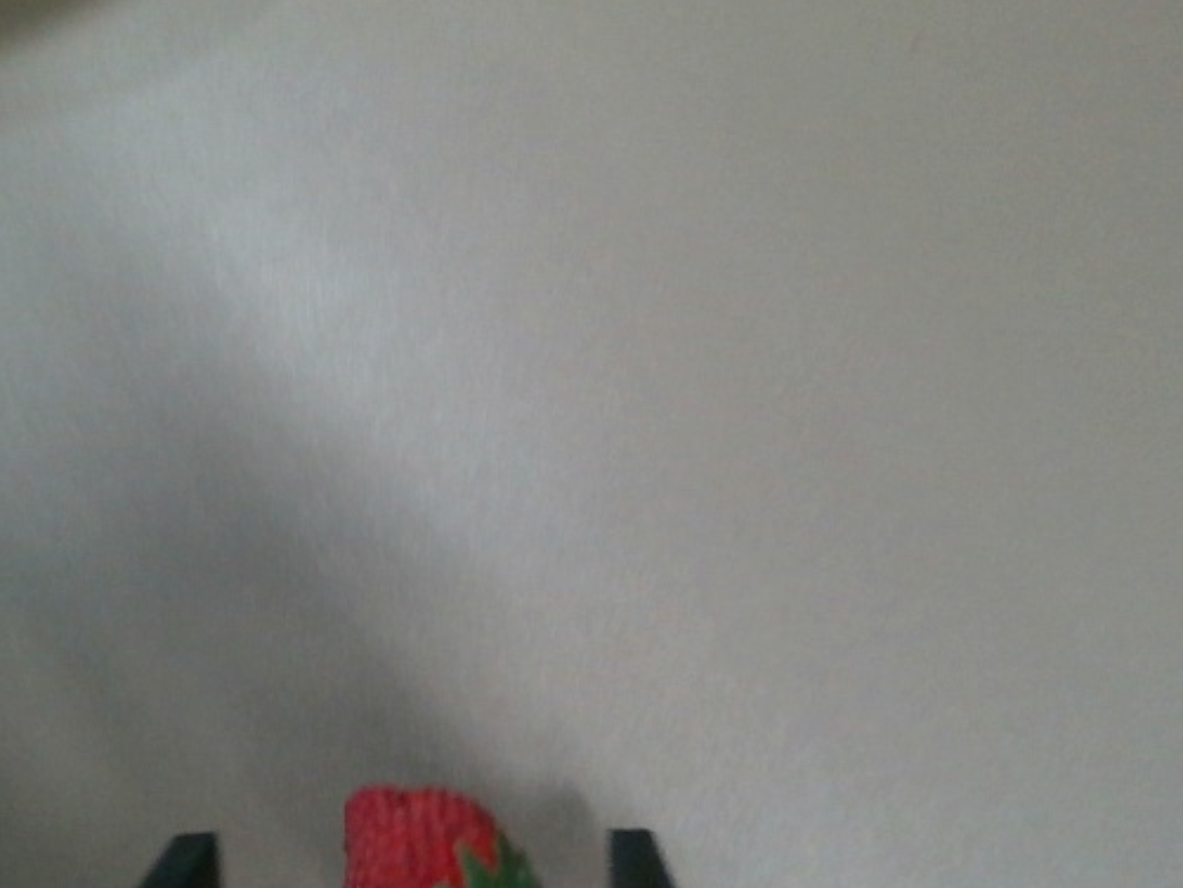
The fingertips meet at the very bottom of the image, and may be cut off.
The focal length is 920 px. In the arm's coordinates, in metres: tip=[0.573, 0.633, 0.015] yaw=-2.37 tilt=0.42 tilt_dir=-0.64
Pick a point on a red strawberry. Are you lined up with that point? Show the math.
Red strawberry: at (435, 879)
Spot straight below the gripper: (415, 872)
Gap right in the picture ≈ 0.005 m
Gap up in the picture ≈ -0.001 m
Picture right, in the arm's axes = (cos(yaw), sin(yaw)) = (cos(-2.37), sin(-2.37)) = (-0.717, -0.697)
Picture up, in the arm's axes = (-sin(yaw), cos(yaw)) = (0.697, -0.717)
Move = gap right × picture right + gap up × picture up = 0.005 × (-0.717, -0.697) + (-0.001) × (0.697, -0.717) = (-0.004, -0.003) m
Target = tip + move = (0.573, 0.633) + (-0.004, -0.003) = (0.569, 0.630) m
Distance to move = √((-0.004)² + (-0.003)²) = 0.005 m
Lined up (within 0.02 m)? 0.005 < 0.02, so yes
